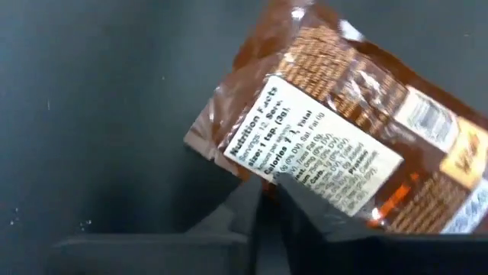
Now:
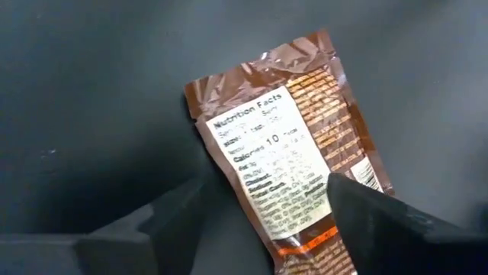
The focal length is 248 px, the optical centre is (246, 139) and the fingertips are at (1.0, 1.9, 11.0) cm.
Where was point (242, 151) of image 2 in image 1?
[268, 162]
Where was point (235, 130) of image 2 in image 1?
[252, 146]
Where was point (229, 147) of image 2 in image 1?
[255, 164]
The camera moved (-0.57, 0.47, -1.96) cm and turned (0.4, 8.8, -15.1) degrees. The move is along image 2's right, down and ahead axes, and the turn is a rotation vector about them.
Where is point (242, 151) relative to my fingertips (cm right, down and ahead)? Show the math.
Same point in image 1: (268, 162)
Lens distortion: small
Without the rotation = (268, 162) rotated by (-0.4, -8.8, 15.1) degrees = (223, 164)
Disparity in x = 223 - 242 = -19 px
Pixels from centre = 223 - 246 = -23 px
Depth = (focal length * move right - pixels from centre * move ahead) / disparity = (248 * (-0.57) - (-23) * (-1.96)) / (-19) = (-141.36 - 45.08) / (-19) = -186.44 / (-19) = 9.8 cm
Right of the camera = (x - centre x) * depth / focal length = (242 - 246) * 9.8 / 248 = -0.2 cm
Down from the camera = (y - centre y) * depth / focal length = (151 - 139) * 9.8 / 248 = 0.5 cm
From the fingertips = (right, down, depth) - fingertips = (-0.2, 0.5, 9.8) - (1.0, 1.9, 11.0) = (-1.2, -1.4, -1.2) cm
Between the fingers? maybe
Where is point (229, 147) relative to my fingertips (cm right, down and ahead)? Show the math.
Same point in image 1: (255, 164)
Lens distortion: small
Without the rotation = (255, 164) rotated by (-0.4, -8.8, 15.1) degrees = (210, 162)
Disparity in x = 210 - 229 = -19 px
Pixels from centre = 210 - 246 = -36 px
Depth = (focal length * move right - pixels from centre * move ahead) / disparity = (248 * (-0.57) - (-36) * (-1.96)) / (-19) = (-141.36 - 70.56) / (-19) = -211.92 / (-19) = 11.2 cm
Right of the camera = (x - centre x) * depth / focal length = (229 - 246) * 11.2 / 248 = -0.8 cm
Down from the camera = (y - centre y) * depth / focal length = (147 - 139) * 11.2 / 248 = 0.4 cm
From the fingertips = (right, down, depth) - fingertips = (-0.8, 0.4, 11.2) - (1.0, 1.9, 11.0) = (-1.8, -1.5, 0.2) cm
Between the fingers? maybe
